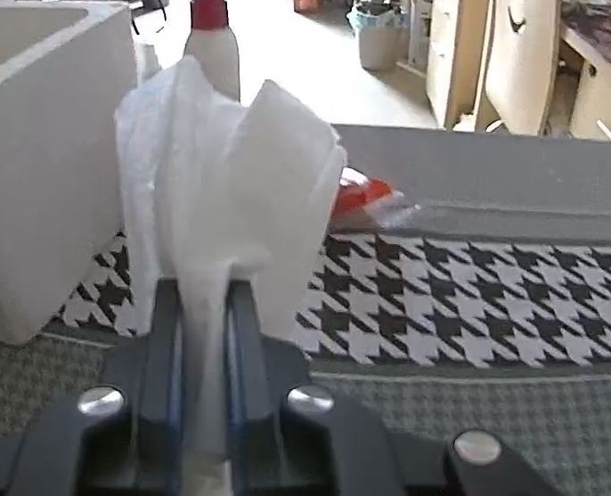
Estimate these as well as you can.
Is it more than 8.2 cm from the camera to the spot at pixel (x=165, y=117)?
Yes
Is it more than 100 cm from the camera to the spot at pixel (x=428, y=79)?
Yes
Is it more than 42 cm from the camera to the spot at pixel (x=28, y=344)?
No
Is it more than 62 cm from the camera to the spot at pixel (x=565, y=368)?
No
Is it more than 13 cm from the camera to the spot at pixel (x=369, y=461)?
No
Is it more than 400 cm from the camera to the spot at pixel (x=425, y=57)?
No
